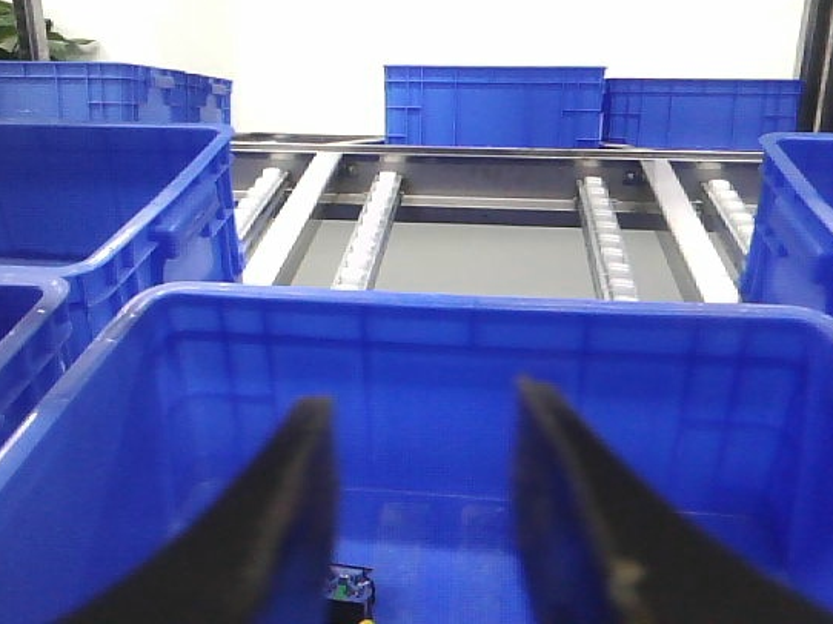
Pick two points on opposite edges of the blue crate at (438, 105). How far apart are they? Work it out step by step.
True size ~ 41.4 cm
Edge pixels: (386, 105), (601, 108)
Apparent size = sqrt((601 - 386)**2 + (108 - 105)**2) = 215 px
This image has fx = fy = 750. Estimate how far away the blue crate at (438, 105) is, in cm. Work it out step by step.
Distance = focal length * true size / apparent size = 750 * 41.4 / 215 = 144.4 cm
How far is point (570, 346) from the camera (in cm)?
47.1
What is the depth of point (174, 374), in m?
0.50
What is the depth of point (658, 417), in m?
0.49
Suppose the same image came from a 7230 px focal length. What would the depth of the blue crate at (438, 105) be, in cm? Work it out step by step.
Distance = focal length * true size / apparent size = 7230 * 41.4 / 215 = 1392.2 cm
